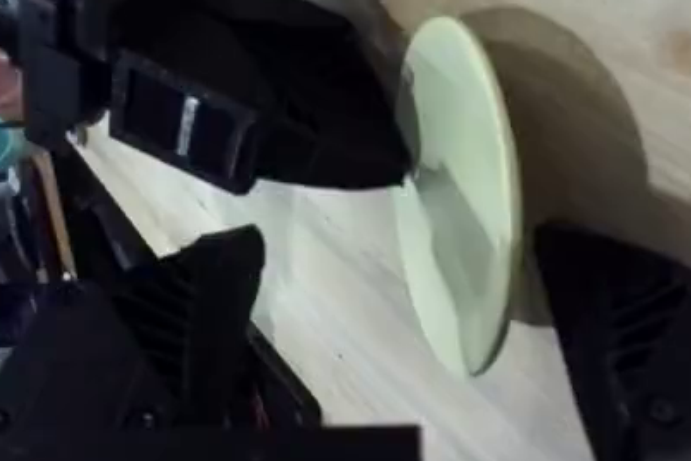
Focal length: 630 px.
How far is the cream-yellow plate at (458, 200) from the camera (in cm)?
18.4
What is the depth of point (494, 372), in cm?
25.5
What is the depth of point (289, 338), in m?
0.417
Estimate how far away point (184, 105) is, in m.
0.201
